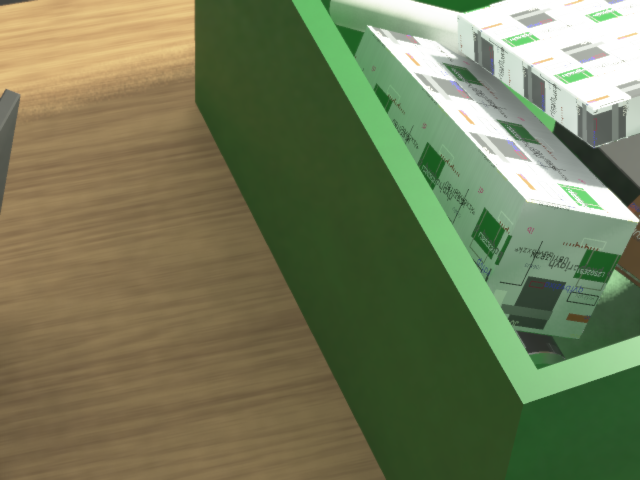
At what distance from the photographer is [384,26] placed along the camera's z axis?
1061 mm

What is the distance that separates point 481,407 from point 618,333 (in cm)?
26.5

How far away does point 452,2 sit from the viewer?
1.178m

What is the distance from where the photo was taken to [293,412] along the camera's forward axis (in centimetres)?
103.1

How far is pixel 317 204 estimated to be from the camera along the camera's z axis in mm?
981

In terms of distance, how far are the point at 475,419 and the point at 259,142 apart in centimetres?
27.6

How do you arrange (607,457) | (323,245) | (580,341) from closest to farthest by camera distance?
1. (607,457)
2. (323,245)
3. (580,341)

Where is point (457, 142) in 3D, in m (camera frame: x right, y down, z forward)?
(0.069, -0.049, 0.917)

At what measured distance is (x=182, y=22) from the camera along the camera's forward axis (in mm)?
1217

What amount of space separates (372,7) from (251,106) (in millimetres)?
93

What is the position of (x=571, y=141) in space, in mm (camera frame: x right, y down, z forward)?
(158, -62, 1154)

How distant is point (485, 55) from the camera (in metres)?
0.980

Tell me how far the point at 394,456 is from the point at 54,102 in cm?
34.6

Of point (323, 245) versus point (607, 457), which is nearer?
point (607, 457)

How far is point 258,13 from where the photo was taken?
3.227 ft

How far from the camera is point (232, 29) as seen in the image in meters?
1.041

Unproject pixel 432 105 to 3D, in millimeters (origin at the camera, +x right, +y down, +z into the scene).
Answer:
(58, -69, 942)

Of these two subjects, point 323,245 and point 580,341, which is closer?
point 323,245

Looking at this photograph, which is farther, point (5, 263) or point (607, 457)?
point (5, 263)

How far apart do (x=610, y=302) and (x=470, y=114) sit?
0.200 meters

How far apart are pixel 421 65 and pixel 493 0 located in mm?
226

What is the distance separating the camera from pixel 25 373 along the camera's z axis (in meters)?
1.038

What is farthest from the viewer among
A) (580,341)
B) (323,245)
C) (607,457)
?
(580,341)
